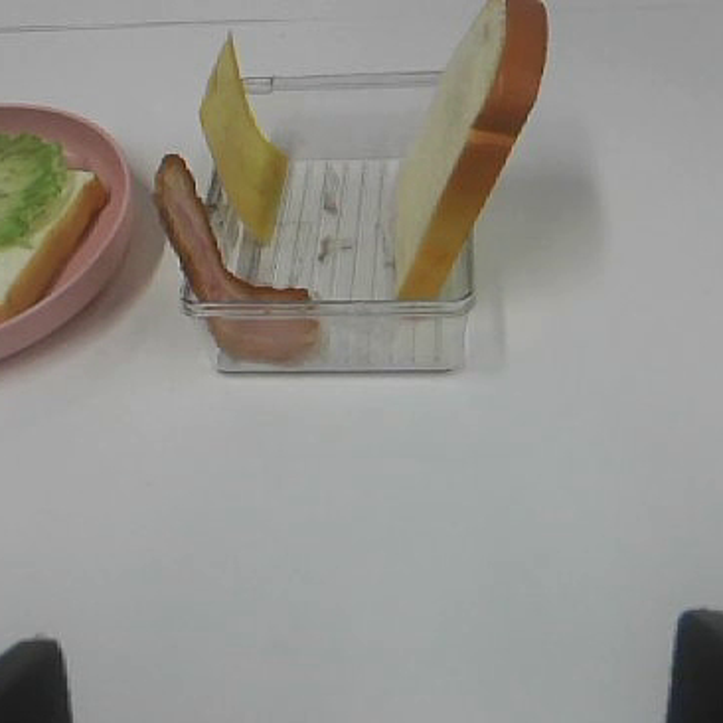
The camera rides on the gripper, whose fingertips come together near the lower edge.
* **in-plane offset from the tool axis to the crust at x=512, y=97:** 7.3 centimeters right, 5.8 centimeters up.
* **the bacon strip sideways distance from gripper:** 3.7 centimeters left.
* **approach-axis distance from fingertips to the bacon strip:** 34.6 centimeters.
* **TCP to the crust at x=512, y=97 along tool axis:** 32.9 centimeters.
